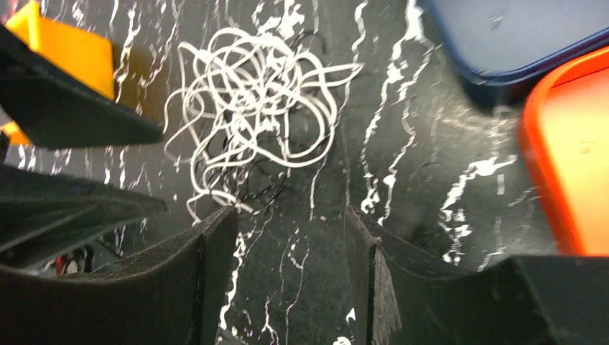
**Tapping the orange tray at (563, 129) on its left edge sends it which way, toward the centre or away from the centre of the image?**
away from the centre

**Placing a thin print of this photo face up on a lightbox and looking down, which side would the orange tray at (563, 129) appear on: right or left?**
right

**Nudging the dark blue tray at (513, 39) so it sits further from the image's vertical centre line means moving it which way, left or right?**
right

